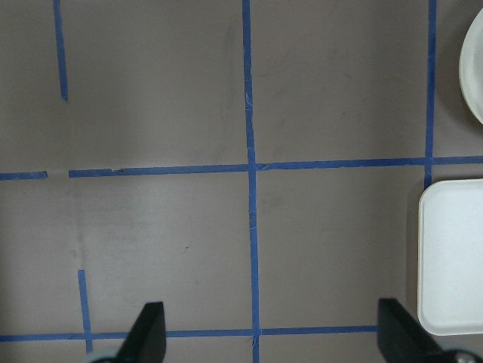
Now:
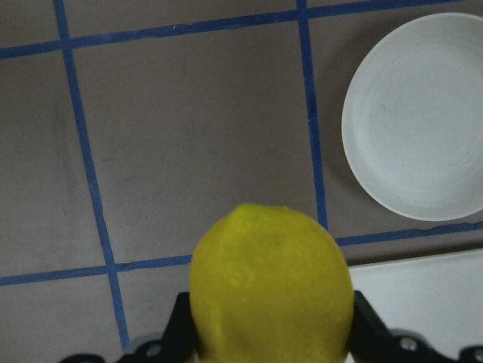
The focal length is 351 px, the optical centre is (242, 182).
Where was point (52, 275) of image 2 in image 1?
[202, 169]
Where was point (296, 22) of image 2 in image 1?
out of view
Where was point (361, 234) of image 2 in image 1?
[459, 155]
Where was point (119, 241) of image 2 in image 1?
[262, 144]
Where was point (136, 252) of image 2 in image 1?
[274, 155]
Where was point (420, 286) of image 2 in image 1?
out of view
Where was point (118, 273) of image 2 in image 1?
[257, 171]
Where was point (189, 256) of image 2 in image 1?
[317, 162]
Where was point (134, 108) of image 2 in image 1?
[291, 34]
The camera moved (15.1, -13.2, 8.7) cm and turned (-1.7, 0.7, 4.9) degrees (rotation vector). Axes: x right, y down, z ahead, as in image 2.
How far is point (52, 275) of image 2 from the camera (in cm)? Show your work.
In image 1: (202, 169)
Lens distortion: small
Without the rotation = (202, 169) rotated by (1.7, -0.7, -4.9) degrees = (196, 162)
Disparity in x = 196 - 52 = 144 px
Pixels from centre = 196 - 242 = -46 px
Depth = (focal length · move right - pixels from centre · move ahead) / disparity = (351 · 15.1 - (-46) · 8.7) / 144 = (5300.1 - (-400.2)) / 144 = 5700.3 / 144 = 39.6 cm
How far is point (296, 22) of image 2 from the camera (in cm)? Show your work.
In image 1: out of view, so can't triangulate
Depth by eye ≈ 34.3 cm
